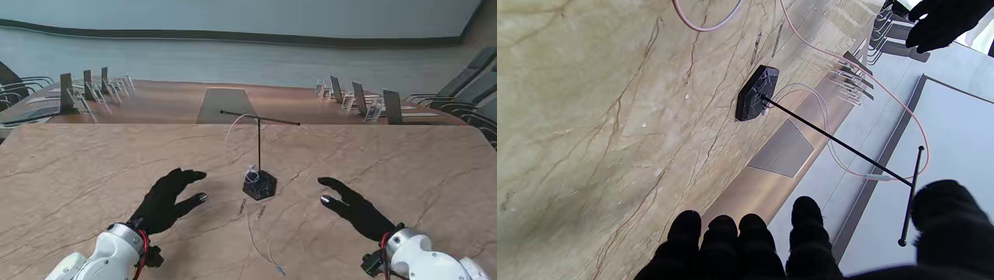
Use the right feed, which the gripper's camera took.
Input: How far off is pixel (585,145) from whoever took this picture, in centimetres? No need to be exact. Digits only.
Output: 16
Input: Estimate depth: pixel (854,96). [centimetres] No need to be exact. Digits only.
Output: 80
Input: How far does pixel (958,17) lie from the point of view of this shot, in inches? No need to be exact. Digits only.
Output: 10
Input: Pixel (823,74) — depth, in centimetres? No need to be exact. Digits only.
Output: 68
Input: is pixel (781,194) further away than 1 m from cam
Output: no
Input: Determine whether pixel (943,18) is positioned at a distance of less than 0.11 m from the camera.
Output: no
